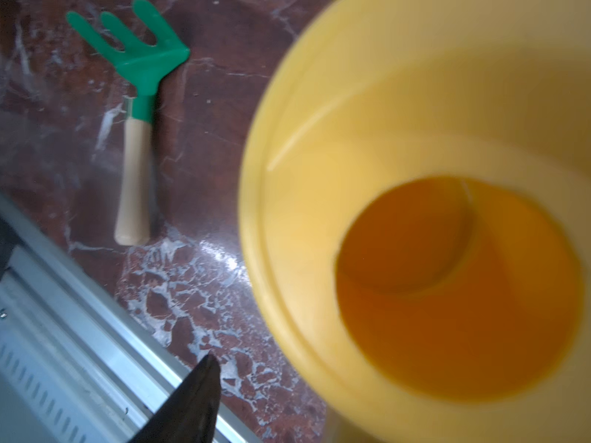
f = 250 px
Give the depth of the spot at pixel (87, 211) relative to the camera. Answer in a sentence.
Measured from the camera, the spot at pixel (87, 211) is 22.3 centimeters away.
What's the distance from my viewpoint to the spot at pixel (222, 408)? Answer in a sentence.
The distance from the camera to the spot at pixel (222, 408) comes out to 18.9 centimeters.
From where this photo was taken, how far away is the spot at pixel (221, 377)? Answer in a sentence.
The camera is separated from the spot at pixel (221, 377) by 19.0 centimeters.
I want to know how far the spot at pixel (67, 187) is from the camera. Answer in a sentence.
The range from the camera to the spot at pixel (67, 187) is 22.9 centimeters.
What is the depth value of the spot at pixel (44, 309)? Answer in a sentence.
The spot at pixel (44, 309) is at a depth of 23.4 centimeters.
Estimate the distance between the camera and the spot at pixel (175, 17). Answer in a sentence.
The z-distance from the camera to the spot at pixel (175, 17) is 20.2 centimeters.
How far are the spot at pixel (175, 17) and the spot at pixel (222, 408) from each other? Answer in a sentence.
The straight-line distance between the spot at pixel (175, 17) and the spot at pixel (222, 408) is 29.0 centimeters.
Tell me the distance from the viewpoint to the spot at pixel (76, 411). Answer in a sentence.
The spot at pixel (76, 411) lies at roughly 22.1 centimeters from the camera.
